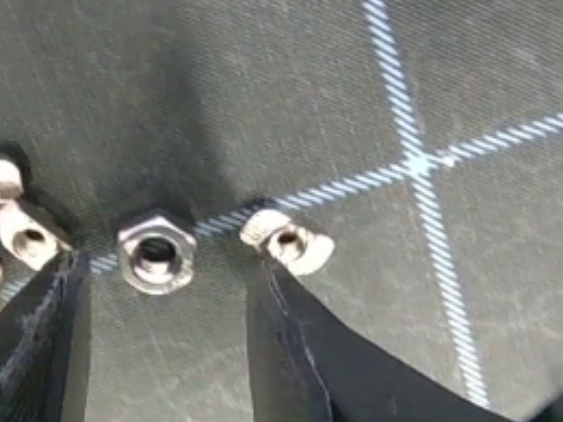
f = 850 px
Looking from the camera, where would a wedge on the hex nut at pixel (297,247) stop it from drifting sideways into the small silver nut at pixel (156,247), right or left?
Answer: left
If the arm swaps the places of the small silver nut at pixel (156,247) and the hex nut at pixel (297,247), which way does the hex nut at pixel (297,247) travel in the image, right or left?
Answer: left
